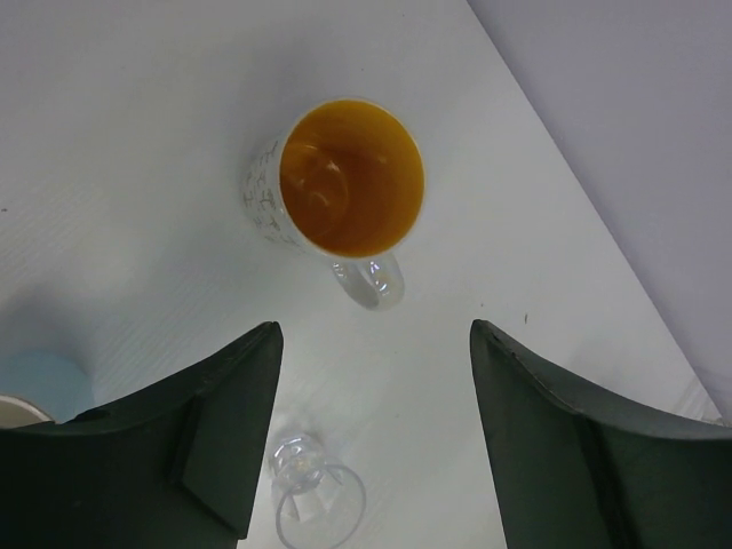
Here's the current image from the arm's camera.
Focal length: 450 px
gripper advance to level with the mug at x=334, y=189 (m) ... 0.195
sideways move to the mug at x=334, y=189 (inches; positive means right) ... -1.3
